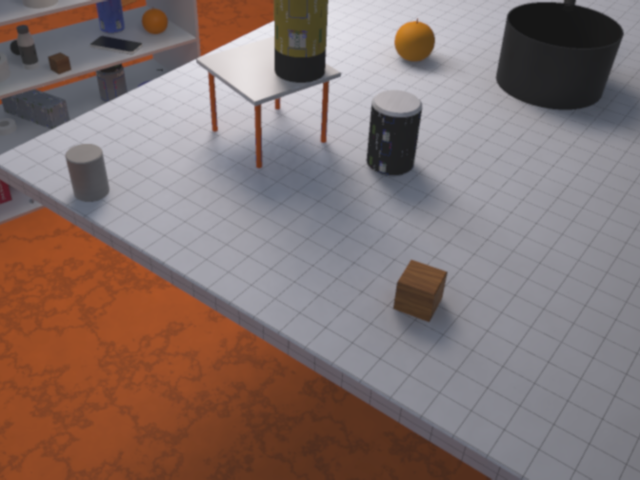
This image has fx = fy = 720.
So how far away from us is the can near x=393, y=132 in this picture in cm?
I'd say 103.0 centimeters.
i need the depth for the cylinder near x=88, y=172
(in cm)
It's about 97.8 centimeters away.
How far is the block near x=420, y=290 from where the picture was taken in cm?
Close to 83.0 centimeters.
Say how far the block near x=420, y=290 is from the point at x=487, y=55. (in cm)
Roughly 74.8 centimeters in a straight line.
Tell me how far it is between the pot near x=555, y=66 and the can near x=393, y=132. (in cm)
Straight line: 36.7 centimeters.
